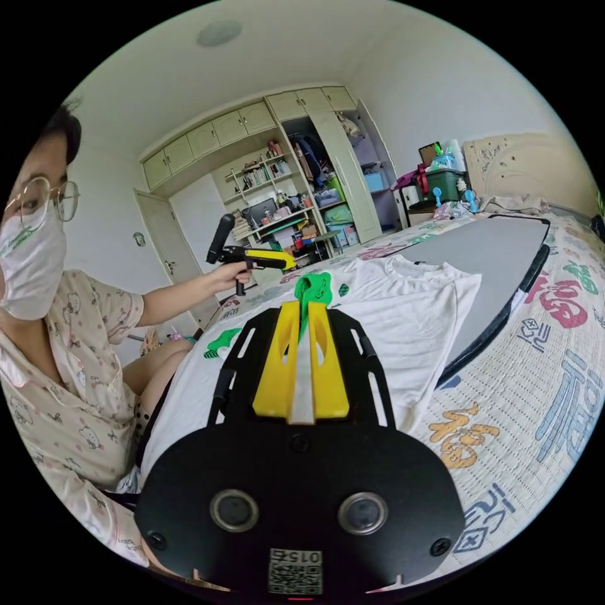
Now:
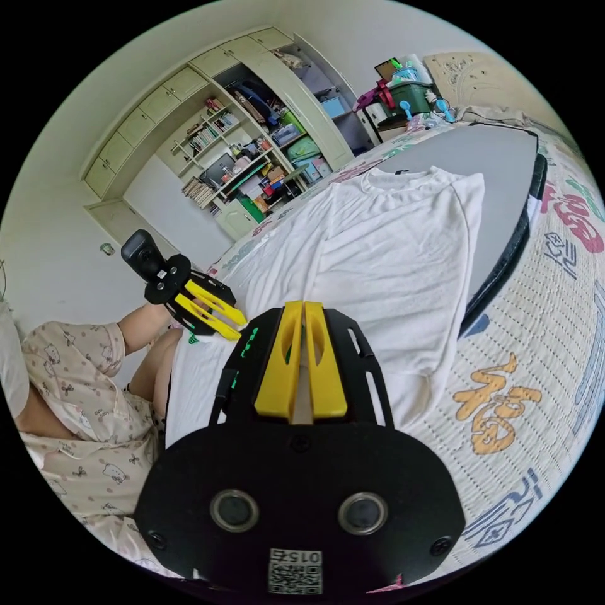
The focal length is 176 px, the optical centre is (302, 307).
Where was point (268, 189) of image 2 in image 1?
[298, 242]
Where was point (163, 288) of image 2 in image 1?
moved
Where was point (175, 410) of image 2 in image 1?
[173, 409]
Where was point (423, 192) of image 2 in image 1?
[432, 284]
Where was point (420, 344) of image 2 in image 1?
[409, 386]
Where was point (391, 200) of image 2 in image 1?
[406, 286]
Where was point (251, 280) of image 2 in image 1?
hidden
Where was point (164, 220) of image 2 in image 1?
[197, 237]
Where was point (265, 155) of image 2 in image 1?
[304, 211]
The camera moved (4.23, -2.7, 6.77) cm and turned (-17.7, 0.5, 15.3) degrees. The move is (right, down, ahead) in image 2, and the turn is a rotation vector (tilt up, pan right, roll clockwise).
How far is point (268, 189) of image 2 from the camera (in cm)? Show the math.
In image 1: (298, 242)
Lens distortion: too large to triangulate
Depth ≈ 219.3 cm
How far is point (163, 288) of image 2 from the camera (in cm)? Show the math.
In image 1: it moved, so can't triangulate
Depth ≈ 19.5 cm
